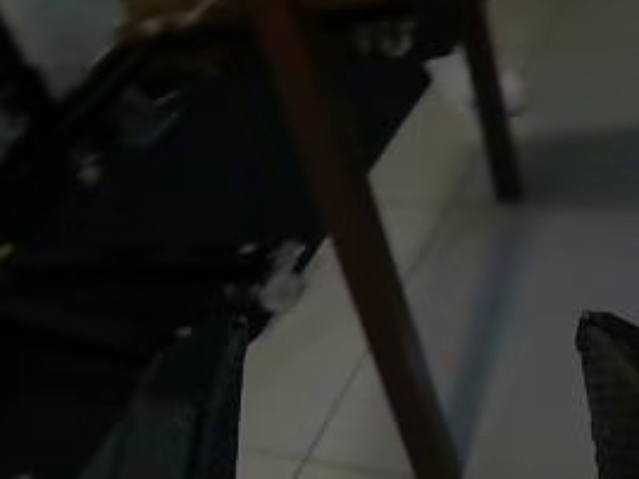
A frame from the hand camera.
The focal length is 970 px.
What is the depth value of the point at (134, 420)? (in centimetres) About 8.6 centimetres.
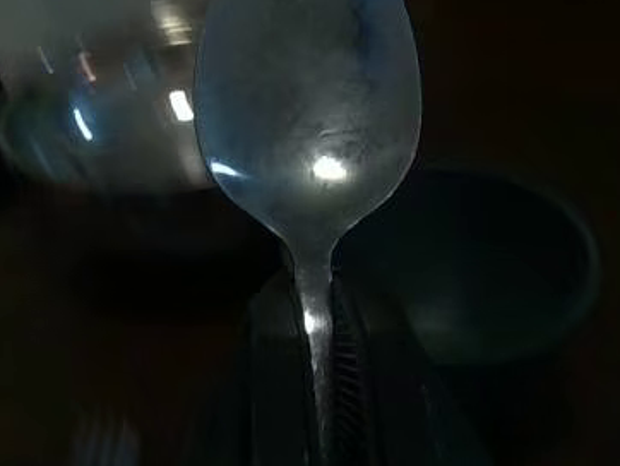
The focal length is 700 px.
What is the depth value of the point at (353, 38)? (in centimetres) About 12.0 centimetres.
